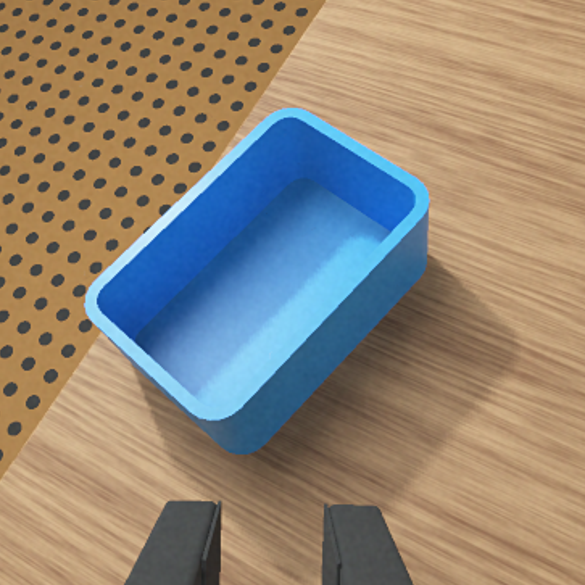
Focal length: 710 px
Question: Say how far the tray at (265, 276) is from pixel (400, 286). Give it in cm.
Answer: 4cm

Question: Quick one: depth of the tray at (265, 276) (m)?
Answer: 0.23m

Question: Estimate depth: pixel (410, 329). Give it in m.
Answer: 0.22m

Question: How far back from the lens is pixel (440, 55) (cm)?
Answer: 27cm

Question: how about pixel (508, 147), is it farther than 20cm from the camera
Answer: yes

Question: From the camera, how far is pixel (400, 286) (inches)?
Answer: 8in

